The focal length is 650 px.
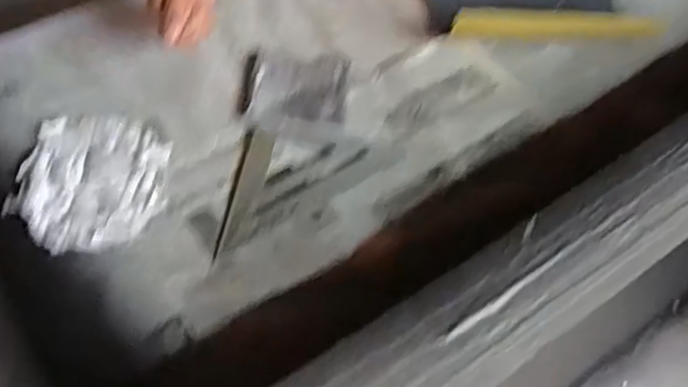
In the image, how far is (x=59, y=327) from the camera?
589mm

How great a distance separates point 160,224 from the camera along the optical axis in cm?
67.2

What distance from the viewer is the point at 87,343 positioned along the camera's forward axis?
58.5cm

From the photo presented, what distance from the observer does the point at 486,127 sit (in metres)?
0.782

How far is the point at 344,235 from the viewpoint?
68.2cm

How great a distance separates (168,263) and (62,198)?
134mm

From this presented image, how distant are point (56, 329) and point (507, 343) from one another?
40.4cm

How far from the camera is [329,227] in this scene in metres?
0.688

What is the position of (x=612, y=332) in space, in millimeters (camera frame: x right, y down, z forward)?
(610, 321, 1492)

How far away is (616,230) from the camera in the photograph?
1.988 feet

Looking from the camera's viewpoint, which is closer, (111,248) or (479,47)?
(111,248)

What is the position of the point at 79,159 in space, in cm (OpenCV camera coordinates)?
(-28.7, -3.6, 69.6)

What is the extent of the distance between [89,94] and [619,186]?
23.19 inches

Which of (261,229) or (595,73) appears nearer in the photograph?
(261,229)

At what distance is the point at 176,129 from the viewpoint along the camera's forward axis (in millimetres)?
737

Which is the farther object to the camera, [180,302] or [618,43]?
[618,43]

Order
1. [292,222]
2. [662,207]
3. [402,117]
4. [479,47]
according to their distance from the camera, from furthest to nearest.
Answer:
1. [479,47]
2. [402,117]
3. [292,222]
4. [662,207]

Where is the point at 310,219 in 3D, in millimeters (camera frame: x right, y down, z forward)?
(-37, 29, 694)

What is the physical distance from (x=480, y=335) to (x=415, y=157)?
0.265 meters

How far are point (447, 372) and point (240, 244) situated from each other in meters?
0.262

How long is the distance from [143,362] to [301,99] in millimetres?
357

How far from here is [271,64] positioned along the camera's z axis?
807mm

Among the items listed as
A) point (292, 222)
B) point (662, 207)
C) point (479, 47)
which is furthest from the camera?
point (479, 47)
